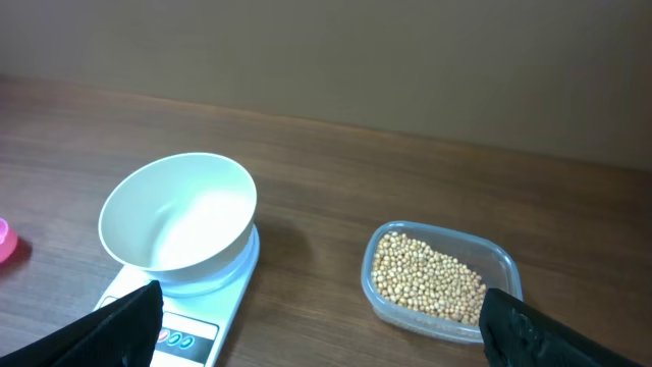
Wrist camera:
Prompt: Would you say the spot at pixel column 307, row 332 or the spot at pixel column 266, row 175 is farther from the camera? Use a full sentence.
Response: When the spot at pixel column 307, row 332 and the spot at pixel column 266, row 175 are compared by camera distance, the farther is the spot at pixel column 266, row 175.

Prompt: How far from the camera would you say the spot at pixel column 584, row 219 is? Use a full sentence.
Response: The distance from the camera to the spot at pixel column 584, row 219 is 493mm.

Prompt: Farther one, the spot at pixel column 373, row 285 or the spot at pixel column 299, row 172? Use a full sentence.
Response: Between the spot at pixel column 373, row 285 and the spot at pixel column 299, row 172, the more distant from the lens is the spot at pixel column 299, row 172.

Prompt: Please tell me the depth of the spot at pixel column 192, row 85 as seen from the camera. Use a full sentence.
Response: The spot at pixel column 192, row 85 lies at roughly 671mm from the camera.

Prompt: What's the range from the camera to the spot at pixel column 289, row 287? Use a full sentence.
Response: Looking through the camera, the spot at pixel column 289, row 287 is about 409mm away.

Prompt: need distance the spot at pixel column 307, row 332 to the spot at pixel column 373, row 285
Use a full sentence.
Response: The distance of the spot at pixel column 307, row 332 from the spot at pixel column 373, row 285 is about 101mm.

